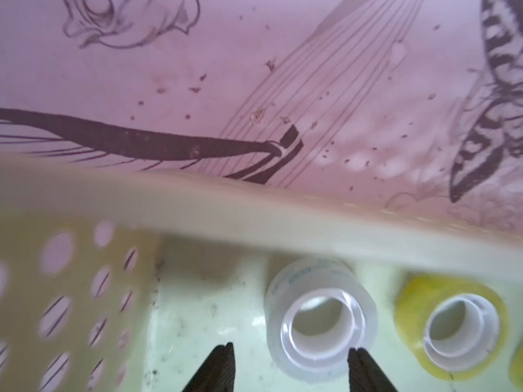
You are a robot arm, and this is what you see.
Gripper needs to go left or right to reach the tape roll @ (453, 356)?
right
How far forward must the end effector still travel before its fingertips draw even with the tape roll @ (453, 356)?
2 cm
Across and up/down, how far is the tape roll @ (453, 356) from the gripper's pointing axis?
right: 8 cm, then down: 3 cm
